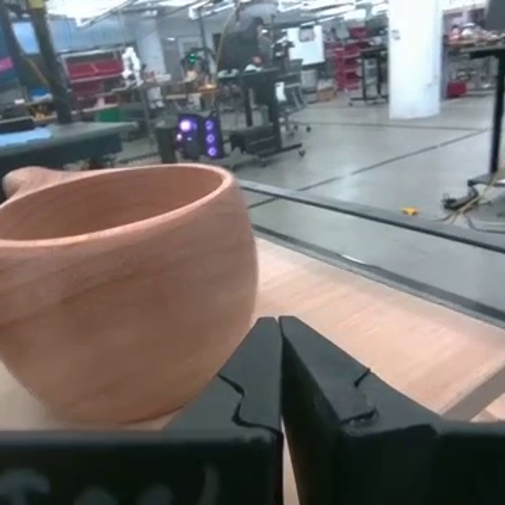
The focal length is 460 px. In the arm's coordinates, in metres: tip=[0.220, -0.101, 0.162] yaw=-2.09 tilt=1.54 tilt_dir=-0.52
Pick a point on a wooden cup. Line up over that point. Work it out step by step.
Wooden cup: pixel (110, 293)
Where the gripper would land: (280, 450)
Error right in the image: about -0.040 m
Error up in the image: about 0.007 m
Image right, in the arm's axes = (cos(yaw), sin(yaw)) = (cos(-2.09), sin(-2.09)) = (-0.496, -0.868)
Image up, in the arm's axes = (-sin(yaw), cos(yaw)) = (0.868, -0.496)
Move = error right * image right + error up * image up = -0.040 * (-0.496, -0.868) + 0.007 * (0.868, -0.496) = (0.026, 0.031) m
New position = tip + move = (0.220, -0.101) + (0.026, 0.031) = (0.246, -0.070) m
Distance to move = sqrt(0.026^2 + 0.031^2) = 0.040 m
Lined up already (within 0.02 m)? 0.040 >= 0.02, so no
